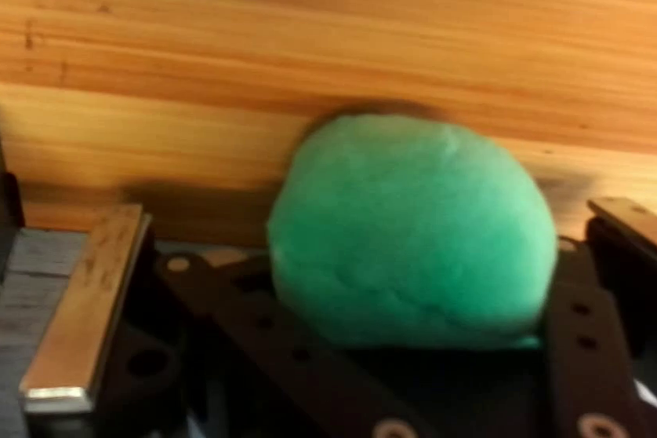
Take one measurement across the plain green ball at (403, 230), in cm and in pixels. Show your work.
Real span ~ 5.1 cm
Endpoints: (268, 229), (555, 233)
Span in pixels = sqrt((555 - 268)**2 + (233 - 229)**2) = 287 px
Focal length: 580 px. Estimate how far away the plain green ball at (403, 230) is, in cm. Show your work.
Distance = focal length * real span / span in pixels = 580 * 5.1 / 287 = 10.3 cm
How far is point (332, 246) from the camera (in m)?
0.098
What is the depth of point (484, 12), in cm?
10.6
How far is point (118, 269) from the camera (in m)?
0.105
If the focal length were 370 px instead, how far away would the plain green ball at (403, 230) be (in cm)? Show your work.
Distance = focal length * real span / span in pixels = 370 * 5.1 / 287 = 6.6 cm
